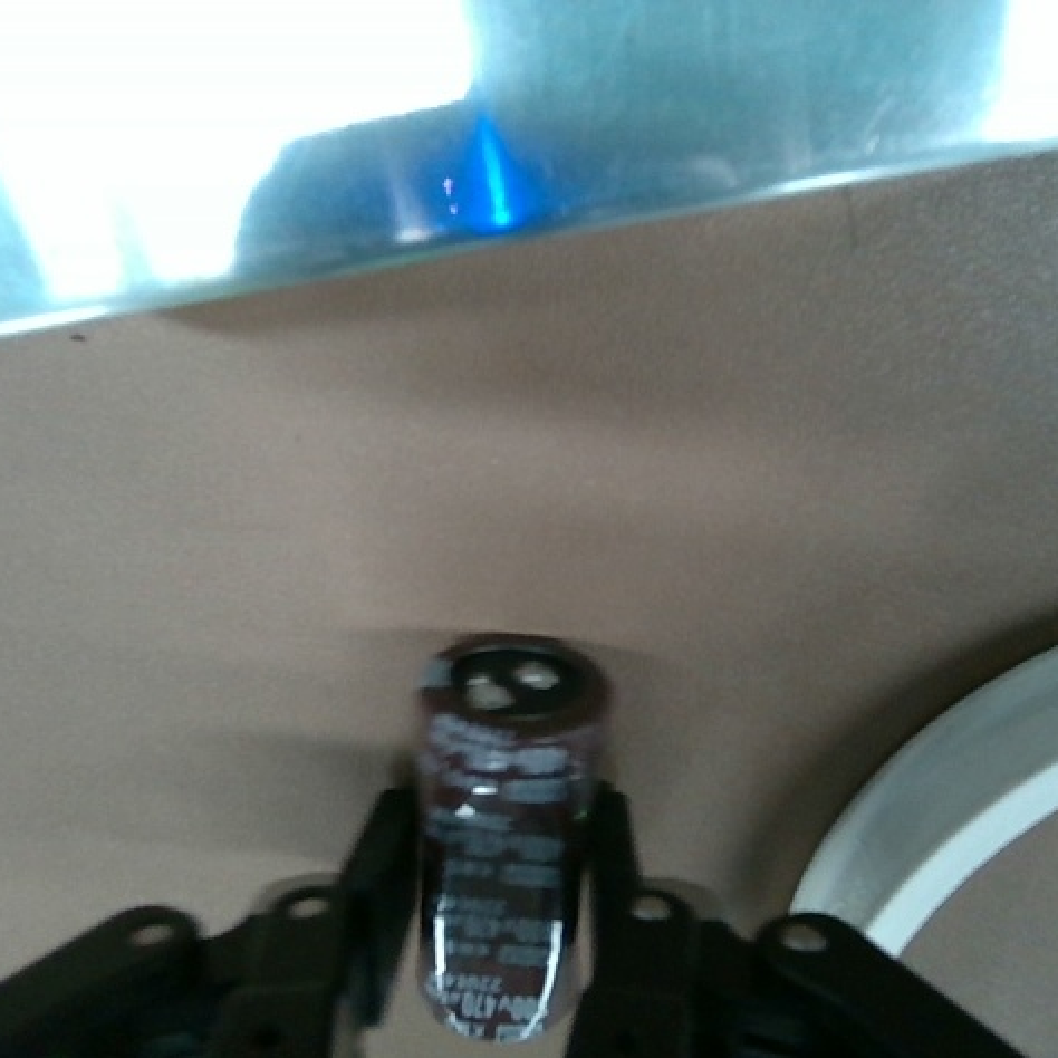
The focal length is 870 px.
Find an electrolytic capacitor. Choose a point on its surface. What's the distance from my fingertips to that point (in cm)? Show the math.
Where the fingertips would meet: at (497, 872), depth: about 16.4 cm
Electrolytic capacitor: at (501, 840), depth: about 12.9 cm
Forward = object depth - fingertip depth = 12.9 - 16.4 = -3.5 cm
Right of the fingertips: about 0.3 cm
Down from the fingertips: about -1.8 cm
Distance = sqrt(forward^2 + right^2 + down^2) = sqrt((-3.5)^2 + 0.3^2 + (-1.8)^2) = 3.9 cm
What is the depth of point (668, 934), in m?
0.11
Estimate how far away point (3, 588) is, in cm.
14.3
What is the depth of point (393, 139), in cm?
8.5
